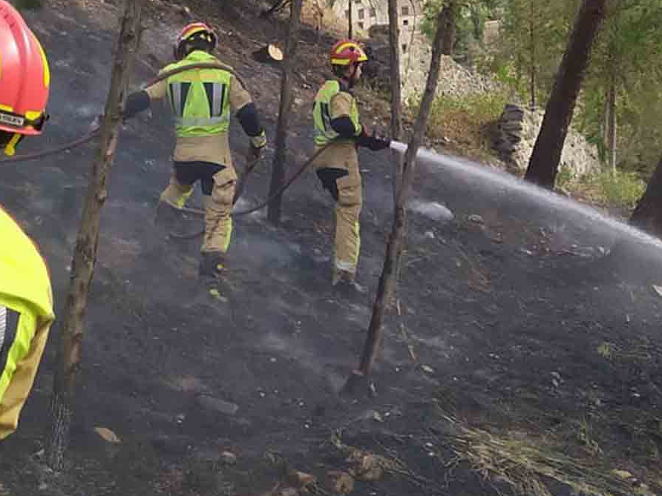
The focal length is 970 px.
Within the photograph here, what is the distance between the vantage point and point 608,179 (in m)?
17.1

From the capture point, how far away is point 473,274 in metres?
9.46

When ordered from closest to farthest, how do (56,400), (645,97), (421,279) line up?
(56,400)
(421,279)
(645,97)

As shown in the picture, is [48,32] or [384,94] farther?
[384,94]

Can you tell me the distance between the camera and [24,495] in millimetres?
3925

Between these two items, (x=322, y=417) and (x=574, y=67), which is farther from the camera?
(x=574, y=67)

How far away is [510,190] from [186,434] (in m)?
8.66

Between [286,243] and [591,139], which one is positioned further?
[591,139]

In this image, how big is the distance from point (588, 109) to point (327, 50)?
12.5 m

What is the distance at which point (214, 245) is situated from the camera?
6.97 m

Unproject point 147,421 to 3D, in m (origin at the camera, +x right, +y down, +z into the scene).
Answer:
(-0.91, 0.86, 4.84)

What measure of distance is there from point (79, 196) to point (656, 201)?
6510 mm

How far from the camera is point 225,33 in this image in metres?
13.3

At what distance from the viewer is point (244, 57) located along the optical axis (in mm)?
12756

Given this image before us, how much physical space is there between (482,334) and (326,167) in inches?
71.6

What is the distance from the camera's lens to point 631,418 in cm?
626

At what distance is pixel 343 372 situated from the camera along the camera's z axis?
6.21m

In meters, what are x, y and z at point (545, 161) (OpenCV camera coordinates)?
(2.86, -1.16, 12.86)

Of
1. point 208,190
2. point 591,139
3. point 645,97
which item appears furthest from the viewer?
point 591,139

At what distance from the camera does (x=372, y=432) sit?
209 inches

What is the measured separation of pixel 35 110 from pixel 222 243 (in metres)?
5.17

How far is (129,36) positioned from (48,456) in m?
1.84

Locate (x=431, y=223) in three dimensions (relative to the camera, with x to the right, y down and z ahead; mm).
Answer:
(1100, -270, 10562)
